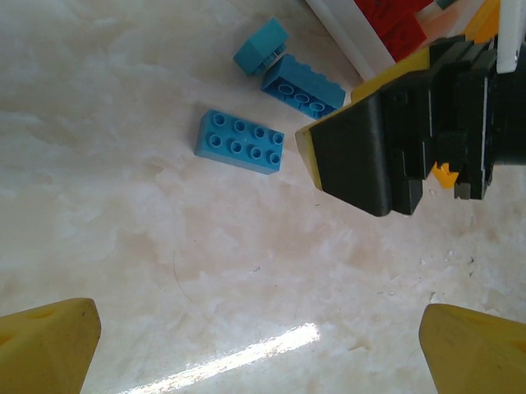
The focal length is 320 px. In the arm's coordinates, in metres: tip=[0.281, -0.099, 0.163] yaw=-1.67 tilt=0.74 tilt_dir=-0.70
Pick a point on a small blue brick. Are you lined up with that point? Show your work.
Small blue brick: pixel (240, 143)
Going straight down, the gripper lands at: (161, 272)
Gap right in the picture ≈ 0.048 m
Gap up in the picture ≈ 0.093 m
Picture right, in the arm's axes = (cos(yaw), sin(yaw)) = (cos(-1.67), sin(-1.67)) = (-0.099, -0.995)
Picture up, in the arm's axes = (-sin(yaw), cos(yaw)) = (0.995, -0.099)
Move = gap right · picture right + gap up · picture up = 0.048 · (-0.099, -0.995) + 0.093 · (0.995, -0.099) = (0.088, -0.057) m
New position = tip + move = (0.281, -0.099) + (0.088, -0.057) = (0.369, -0.156) m
Distance to move = √(0.088² + (-0.057)²) = 0.105 m
Lined up (within 0.02 m)? 0.105 ≥ 0.02, so no
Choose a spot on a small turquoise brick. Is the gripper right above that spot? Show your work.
Small turquoise brick: pixel (265, 45)
Going straight down, the gripper lands at: (161, 272)
Gap right in the picture ≈ 0.063 m
Gap up in the picture ≈ 0.169 m
Picture right, in the arm's axes = (cos(yaw), sin(yaw)) = (cos(-1.67), sin(-1.67)) = (-0.099, -0.995)
Picture up, in the arm's axes = (-sin(yaw), cos(yaw)) = (0.995, -0.099)
Move = gap right · picture right + gap up · picture up = 0.063 · (-0.099, -0.995) + 0.169 · (0.995, -0.099) = (0.162, -0.079) m
New position = tip + move = (0.281, -0.099) + (0.162, -0.079) = (0.443, -0.178) m
Distance to move = √(0.162² + (-0.079)²) = 0.180 m
Lined up (within 0.02 m)? 0.180 ≥ 0.02, so no
